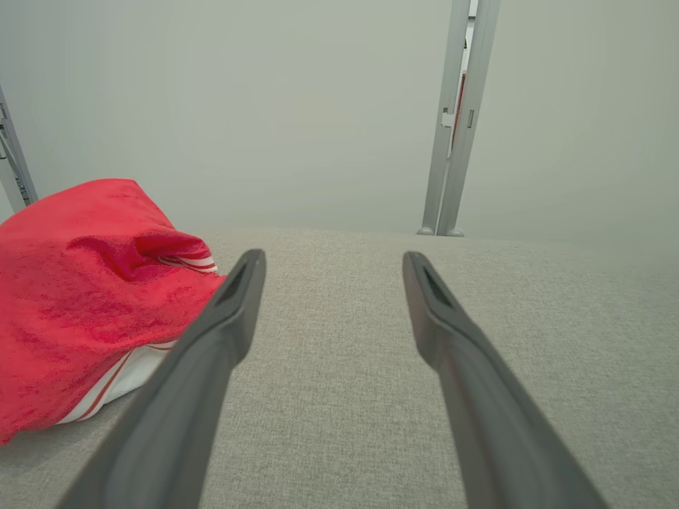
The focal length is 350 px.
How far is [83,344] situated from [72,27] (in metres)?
0.78

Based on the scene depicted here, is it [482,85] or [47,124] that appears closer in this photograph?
[482,85]

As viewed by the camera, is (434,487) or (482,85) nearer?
(434,487)

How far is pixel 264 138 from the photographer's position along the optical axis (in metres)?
0.73

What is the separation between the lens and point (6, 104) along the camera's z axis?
722 mm

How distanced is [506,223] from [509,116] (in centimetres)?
23.1

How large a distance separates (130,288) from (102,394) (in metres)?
0.07

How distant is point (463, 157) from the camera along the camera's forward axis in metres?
0.73

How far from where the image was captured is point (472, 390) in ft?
0.23

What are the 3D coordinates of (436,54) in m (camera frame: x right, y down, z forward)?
(0.182, -0.376, 0.638)

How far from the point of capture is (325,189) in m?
0.78

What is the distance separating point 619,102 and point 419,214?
1.399 ft

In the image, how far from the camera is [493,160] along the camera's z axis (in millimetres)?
725

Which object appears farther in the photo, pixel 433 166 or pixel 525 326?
pixel 433 166

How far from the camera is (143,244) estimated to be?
0.26 meters

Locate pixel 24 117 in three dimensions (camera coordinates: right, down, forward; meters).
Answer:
(-0.743, -0.323, 0.736)

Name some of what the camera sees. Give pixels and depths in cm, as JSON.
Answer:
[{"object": "garment", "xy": [60, 303], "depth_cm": 21.5}]

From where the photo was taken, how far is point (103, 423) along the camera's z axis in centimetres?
22.6
